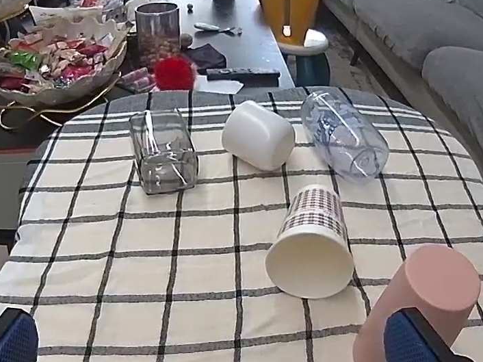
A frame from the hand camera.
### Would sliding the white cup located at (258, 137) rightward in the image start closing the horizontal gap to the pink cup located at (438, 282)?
yes

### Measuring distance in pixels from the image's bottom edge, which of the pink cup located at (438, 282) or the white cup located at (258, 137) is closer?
the pink cup

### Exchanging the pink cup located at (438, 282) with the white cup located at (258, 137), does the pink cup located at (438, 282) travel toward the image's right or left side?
left

